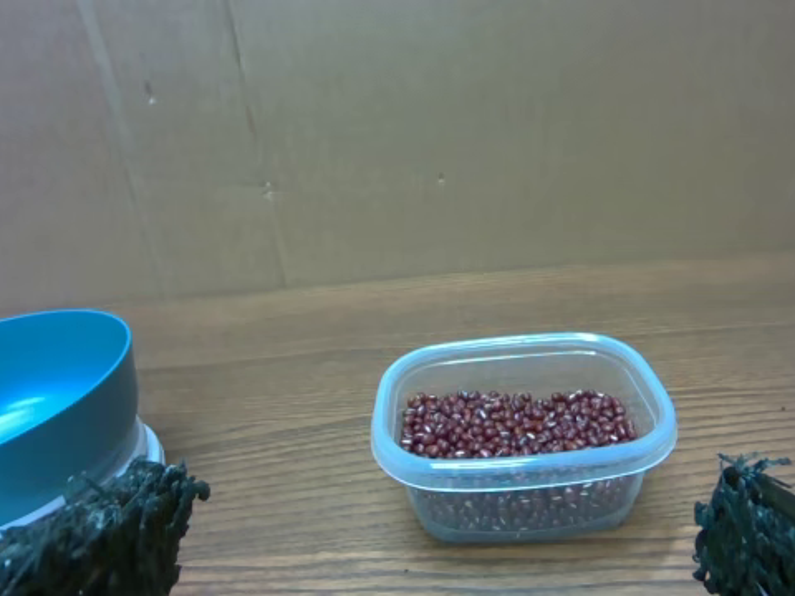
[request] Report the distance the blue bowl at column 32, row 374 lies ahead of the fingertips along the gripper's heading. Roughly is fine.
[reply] Approx. 24 centimetres.
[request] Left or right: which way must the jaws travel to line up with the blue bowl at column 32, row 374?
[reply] Left.
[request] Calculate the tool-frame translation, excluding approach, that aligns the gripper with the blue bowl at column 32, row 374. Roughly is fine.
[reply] 29 centimetres to the left and 13 centimetres down.
